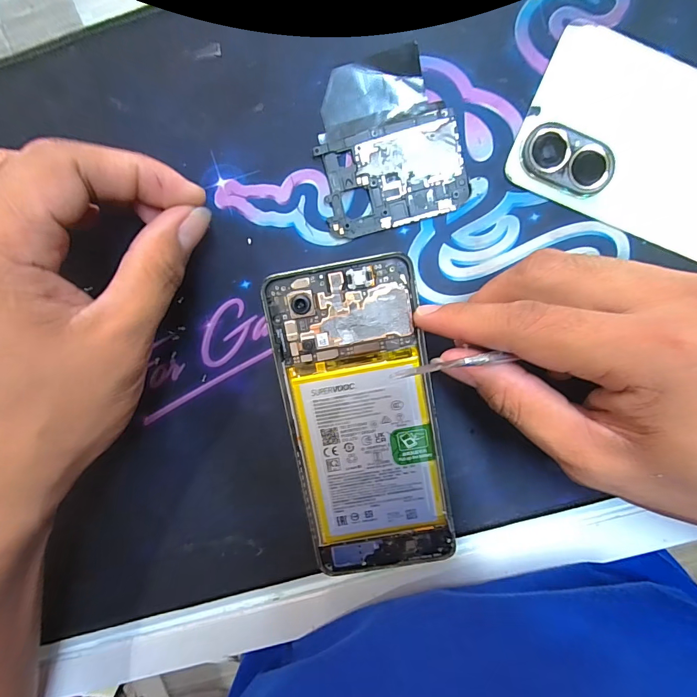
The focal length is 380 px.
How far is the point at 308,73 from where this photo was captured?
0.577ft

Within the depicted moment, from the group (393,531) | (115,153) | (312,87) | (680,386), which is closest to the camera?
(680,386)

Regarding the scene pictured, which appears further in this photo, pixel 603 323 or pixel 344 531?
pixel 344 531

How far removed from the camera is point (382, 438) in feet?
0.646

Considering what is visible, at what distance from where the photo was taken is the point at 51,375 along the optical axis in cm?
12.4

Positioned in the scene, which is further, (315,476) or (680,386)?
(315,476)

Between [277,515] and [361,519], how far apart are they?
0.151ft

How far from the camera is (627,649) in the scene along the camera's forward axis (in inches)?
5.67

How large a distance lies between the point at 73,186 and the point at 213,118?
80mm

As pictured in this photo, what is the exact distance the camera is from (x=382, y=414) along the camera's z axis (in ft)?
0.642

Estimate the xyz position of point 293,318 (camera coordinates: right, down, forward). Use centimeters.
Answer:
(-2.7, -1.5, 19.0)

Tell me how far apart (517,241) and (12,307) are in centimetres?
20.2

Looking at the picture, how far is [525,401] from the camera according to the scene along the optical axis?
149 mm

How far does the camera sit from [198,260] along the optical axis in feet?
0.633

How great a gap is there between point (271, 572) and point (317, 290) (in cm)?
16.2

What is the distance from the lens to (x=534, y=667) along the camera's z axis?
0.480 ft

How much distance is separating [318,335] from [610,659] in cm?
17.1

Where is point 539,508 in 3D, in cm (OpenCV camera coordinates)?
(10.3, 8.6, 20.7)

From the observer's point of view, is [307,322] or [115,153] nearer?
[115,153]

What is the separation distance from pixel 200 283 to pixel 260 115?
0.277 ft

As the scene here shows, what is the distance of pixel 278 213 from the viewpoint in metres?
0.188

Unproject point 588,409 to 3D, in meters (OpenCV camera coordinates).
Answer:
(0.091, 0.023, 0.146)

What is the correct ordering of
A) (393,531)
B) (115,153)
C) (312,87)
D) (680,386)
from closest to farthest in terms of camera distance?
(680,386) < (115,153) < (312,87) < (393,531)
